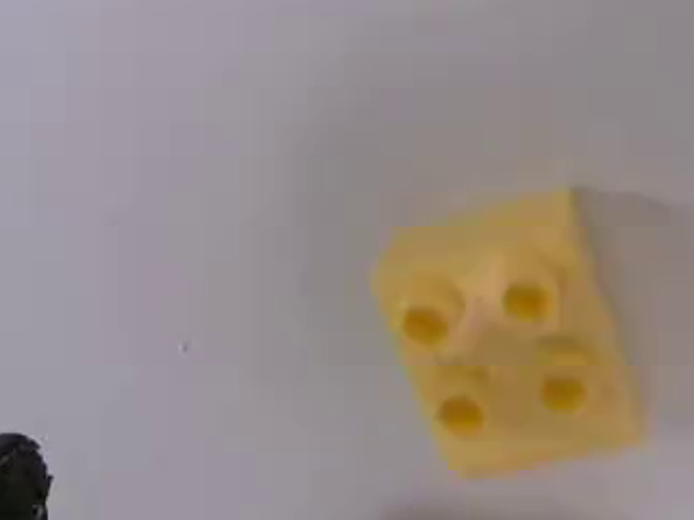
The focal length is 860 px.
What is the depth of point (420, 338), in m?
0.134
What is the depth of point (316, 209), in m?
0.152
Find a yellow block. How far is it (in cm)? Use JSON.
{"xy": [488, 296], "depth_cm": 12.9}
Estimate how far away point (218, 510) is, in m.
0.178
